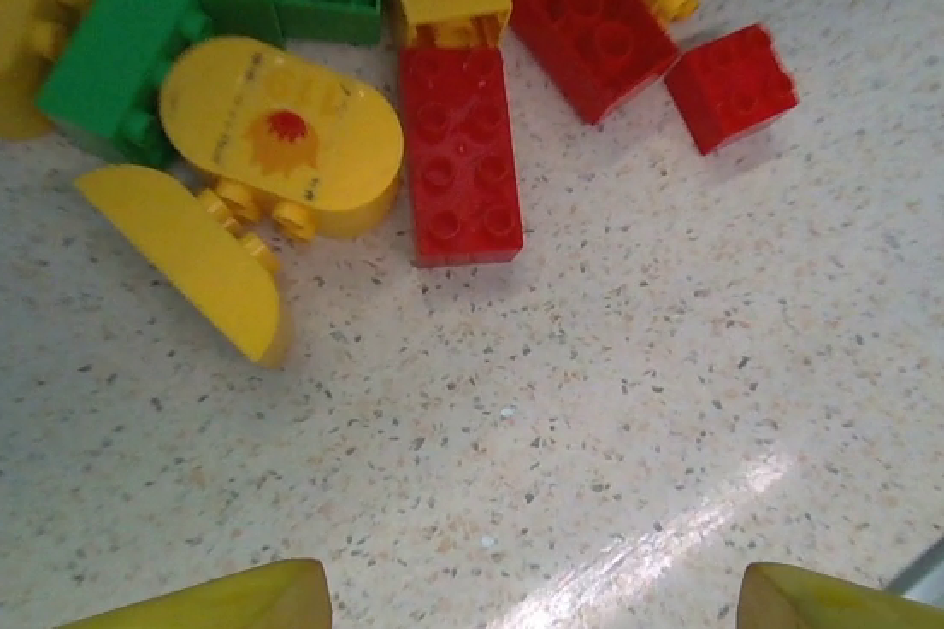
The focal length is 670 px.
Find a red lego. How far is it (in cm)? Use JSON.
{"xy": [731, 86], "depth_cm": 22.0}
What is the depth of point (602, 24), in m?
0.210
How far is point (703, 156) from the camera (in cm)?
23.7
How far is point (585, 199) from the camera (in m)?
0.226
